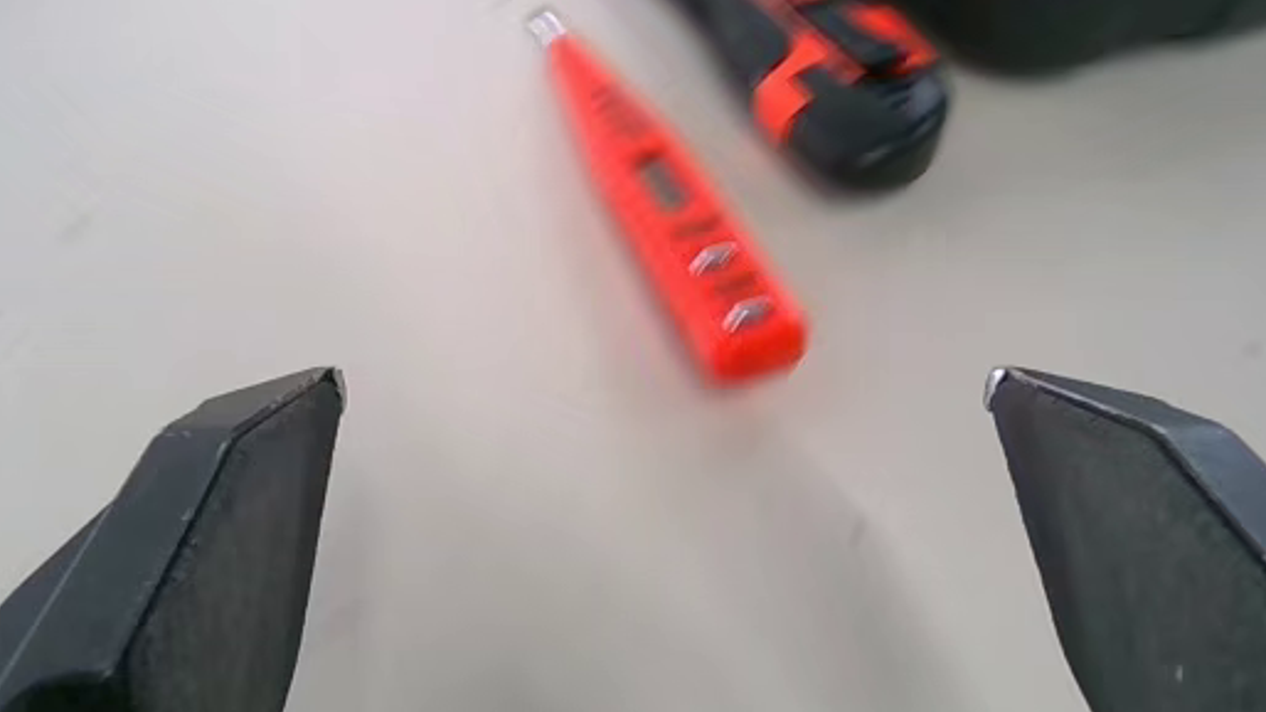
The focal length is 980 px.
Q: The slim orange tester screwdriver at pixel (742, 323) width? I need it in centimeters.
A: about 1.7 centimeters
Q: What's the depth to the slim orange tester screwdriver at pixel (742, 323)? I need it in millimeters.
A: about 143 millimeters
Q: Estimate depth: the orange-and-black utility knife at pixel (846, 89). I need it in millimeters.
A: about 177 millimeters
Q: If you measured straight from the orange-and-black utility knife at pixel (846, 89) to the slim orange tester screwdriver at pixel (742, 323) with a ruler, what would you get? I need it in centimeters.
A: about 6.1 centimeters
